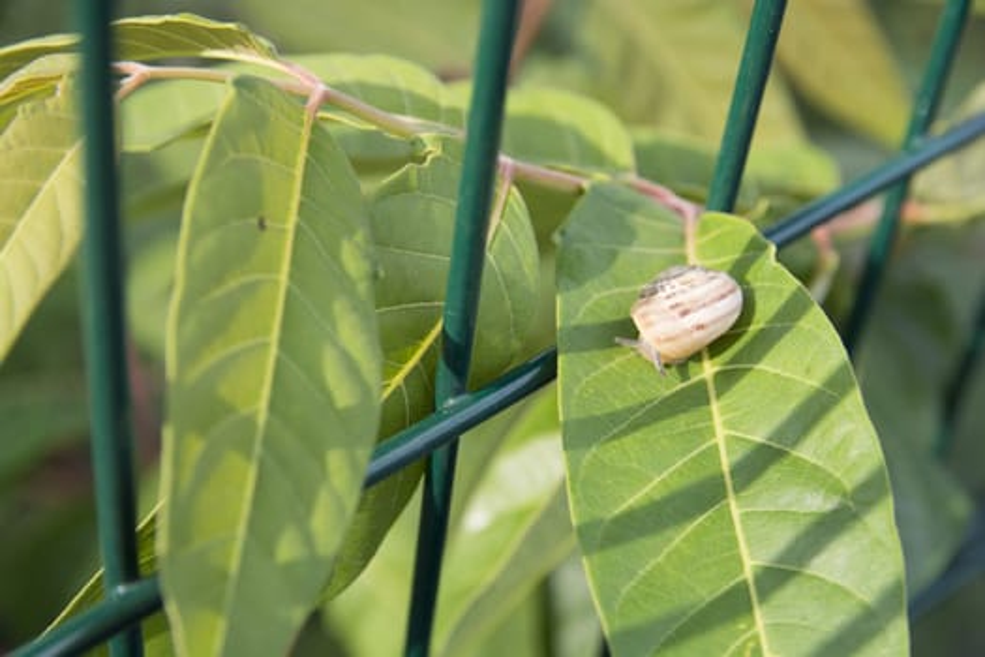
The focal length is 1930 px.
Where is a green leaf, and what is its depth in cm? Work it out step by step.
Position in the image: (421, 316)
Edge pixels: (334, 594), (458, 143)
Size in pixels = √((458 - 334)² + (594 - 143)²) = 468 px
Actual size ≈ 6.4 cm
Depth = focal length × actual size / size in pixels = 1930 × 6.4 / 468 = 26.4 cm
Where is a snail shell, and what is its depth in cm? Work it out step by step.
Position in the image: (683, 312)
Edge pixels: (627, 346), (734, 280)
Size in pixels = √((734 - 627)² + (346 - 280)²) = 126 px
Actual size ≈ 1.7 cm
Depth = focal length × actual size / size in pixels = 1930 × 1.7 / 126 = 26.0 cm
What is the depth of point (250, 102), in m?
0.237
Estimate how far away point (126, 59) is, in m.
0.269
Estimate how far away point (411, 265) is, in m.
0.259
